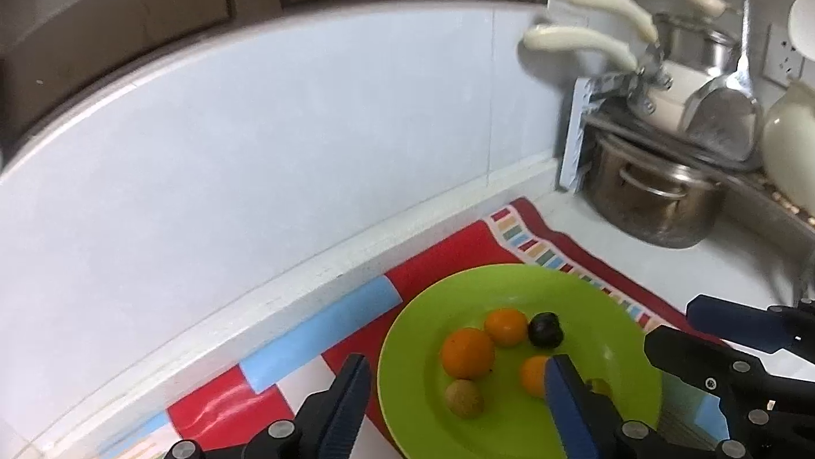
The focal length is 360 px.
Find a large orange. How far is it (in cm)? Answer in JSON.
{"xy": [466, 353], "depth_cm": 24.4}
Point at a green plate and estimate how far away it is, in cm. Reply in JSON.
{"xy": [505, 458], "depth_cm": 21.2}
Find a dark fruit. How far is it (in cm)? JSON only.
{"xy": [544, 330], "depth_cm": 26.9}
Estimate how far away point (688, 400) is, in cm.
24.0
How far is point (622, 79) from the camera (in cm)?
41.2
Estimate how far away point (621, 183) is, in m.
0.372
